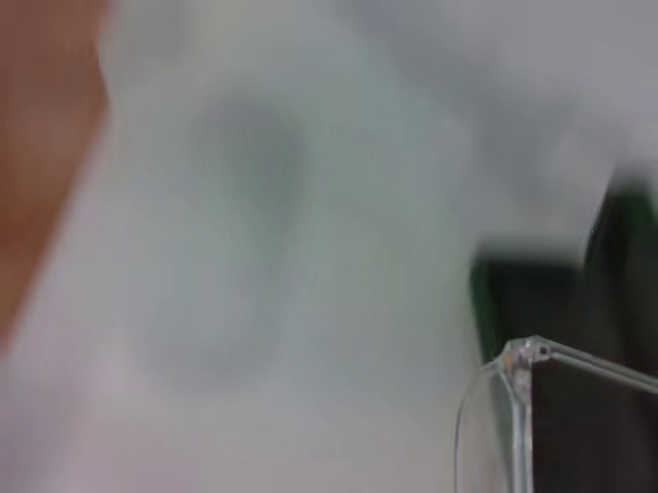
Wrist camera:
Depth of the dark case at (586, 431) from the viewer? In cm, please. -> 33.7 cm.
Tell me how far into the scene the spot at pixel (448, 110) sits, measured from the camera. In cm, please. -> 45.6 cm.
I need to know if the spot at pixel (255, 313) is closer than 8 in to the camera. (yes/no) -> No.
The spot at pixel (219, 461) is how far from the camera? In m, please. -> 0.295 m.
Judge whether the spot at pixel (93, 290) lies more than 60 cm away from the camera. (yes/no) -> No.
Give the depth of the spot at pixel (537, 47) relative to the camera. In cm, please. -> 51.2 cm.
